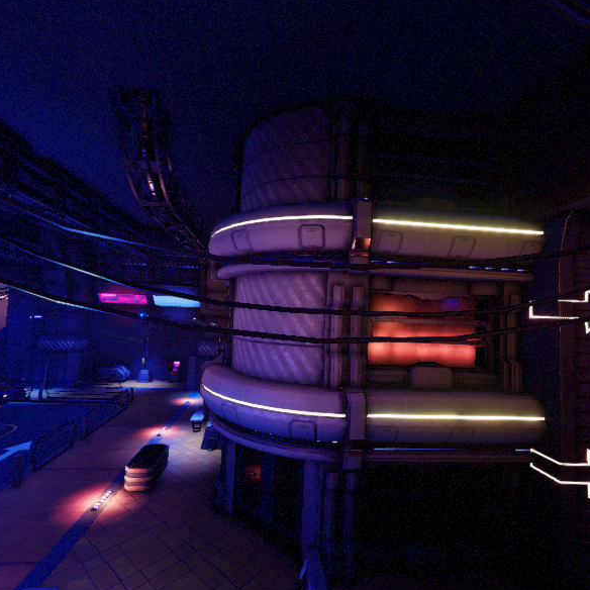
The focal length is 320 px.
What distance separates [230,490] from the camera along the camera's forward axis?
10.4m

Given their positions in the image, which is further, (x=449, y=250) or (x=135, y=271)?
(x=135, y=271)

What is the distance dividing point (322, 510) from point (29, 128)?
1555 centimetres

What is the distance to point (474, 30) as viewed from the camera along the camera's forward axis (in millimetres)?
6870

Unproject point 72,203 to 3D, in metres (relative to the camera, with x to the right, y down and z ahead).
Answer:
(-9.07, -3.72, 13.13)

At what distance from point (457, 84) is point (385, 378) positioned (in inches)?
313

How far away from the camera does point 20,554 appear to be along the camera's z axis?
839 centimetres

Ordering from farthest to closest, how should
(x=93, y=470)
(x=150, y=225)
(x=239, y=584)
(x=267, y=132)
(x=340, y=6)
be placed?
(x=150, y=225) > (x=93, y=470) > (x=267, y=132) > (x=239, y=584) > (x=340, y=6)

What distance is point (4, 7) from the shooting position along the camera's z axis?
22.3 feet

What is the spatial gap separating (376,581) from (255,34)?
43.5 ft

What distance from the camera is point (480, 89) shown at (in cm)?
857

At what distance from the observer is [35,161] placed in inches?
541

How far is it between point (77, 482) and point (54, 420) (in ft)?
29.8

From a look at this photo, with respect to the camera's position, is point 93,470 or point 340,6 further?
point 93,470

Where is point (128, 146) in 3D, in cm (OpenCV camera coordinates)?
(-639, -568, 1240)

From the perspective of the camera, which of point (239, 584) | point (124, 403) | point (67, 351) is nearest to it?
point (239, 584)

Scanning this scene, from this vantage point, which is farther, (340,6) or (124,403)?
(124,403)

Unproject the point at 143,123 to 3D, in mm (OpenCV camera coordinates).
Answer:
(-4390, -4972, 9377)

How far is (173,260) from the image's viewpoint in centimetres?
2887

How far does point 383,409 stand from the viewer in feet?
25.2

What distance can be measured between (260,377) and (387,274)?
451cm

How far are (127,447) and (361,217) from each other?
49.4 feet

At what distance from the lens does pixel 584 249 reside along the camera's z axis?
2143 mm
